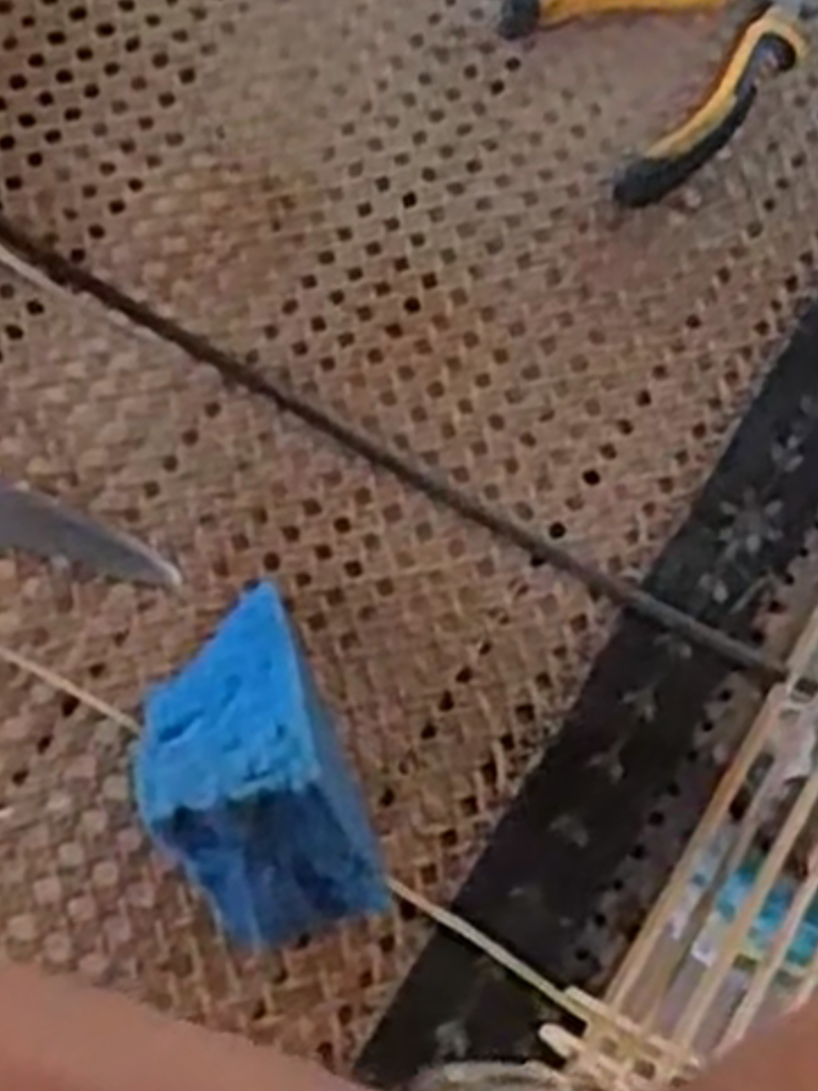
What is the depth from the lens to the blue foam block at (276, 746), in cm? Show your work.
Edges: (247, 588), (380, 912)
Real span parallel to the image plane: about 10.8 cm
Apparent span = sqrt((380 - 247)^2 + (912 - 588)^2) = 350 px
Focal length: about 1720 px
Depth = focal length * real span / apparent span = 1720 * 10.8 / 350 = 53.1 cm
